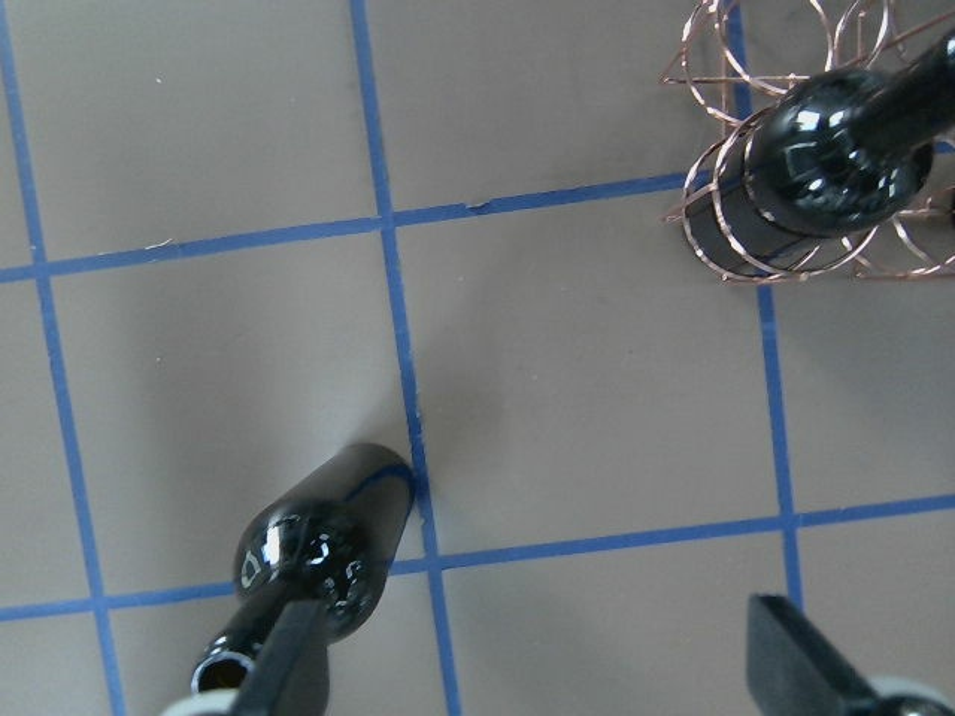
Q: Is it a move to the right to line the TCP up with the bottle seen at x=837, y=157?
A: Yes.
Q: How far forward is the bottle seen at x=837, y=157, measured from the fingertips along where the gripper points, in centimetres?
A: The bottle seen at x=837, y=157 is 13.1 centimetres ahead.
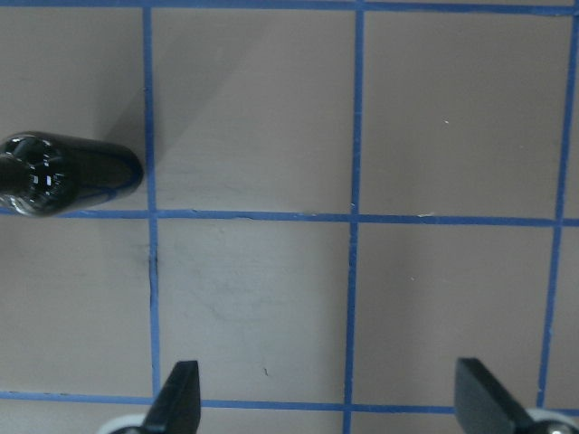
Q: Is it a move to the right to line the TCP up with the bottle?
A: No.
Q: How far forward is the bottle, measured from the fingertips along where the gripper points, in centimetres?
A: The bottle is 18.5 centimetres ahead.
